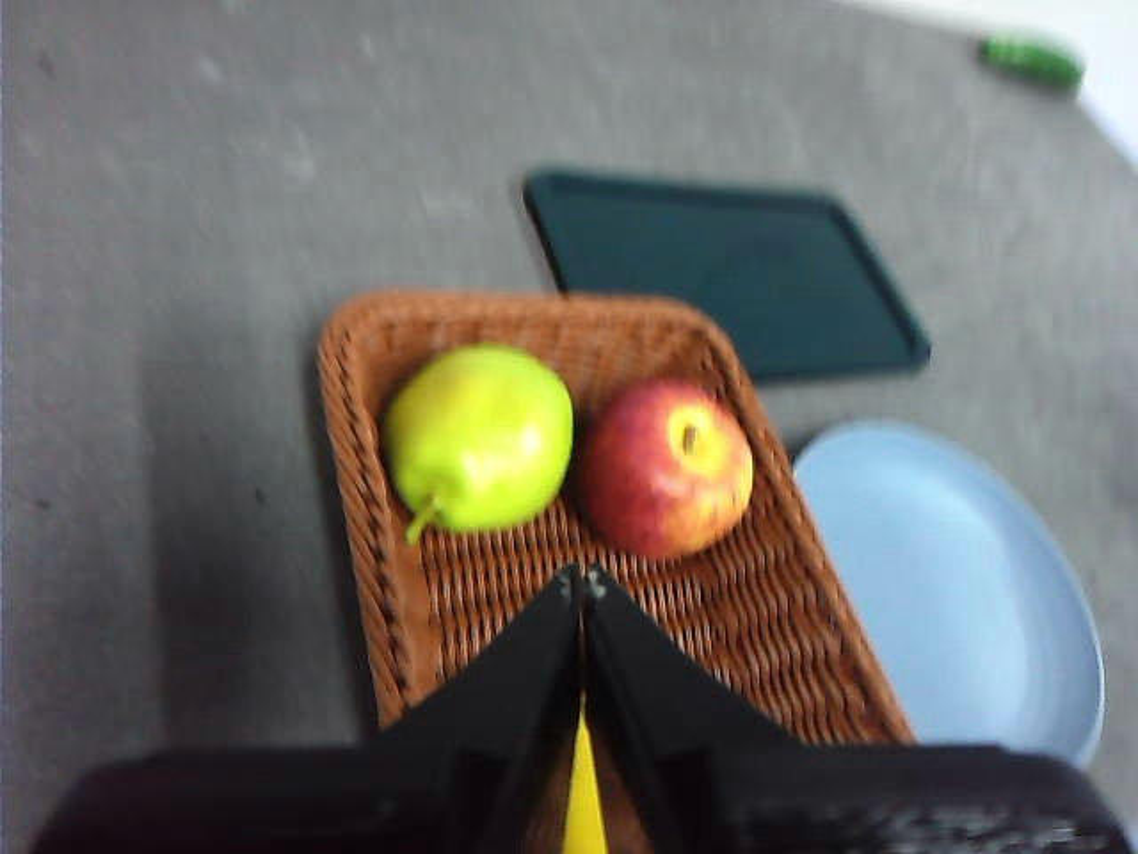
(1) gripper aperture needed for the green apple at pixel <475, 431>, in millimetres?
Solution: About 74 mm, judging by the image.
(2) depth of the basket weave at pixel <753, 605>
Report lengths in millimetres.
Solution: Its depth is about 358 mm.
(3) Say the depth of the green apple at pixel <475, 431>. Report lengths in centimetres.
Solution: Roughly 29.2 cm from the viewpoint.
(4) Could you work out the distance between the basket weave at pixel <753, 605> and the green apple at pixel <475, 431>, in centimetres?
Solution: I get 15.3 cm.
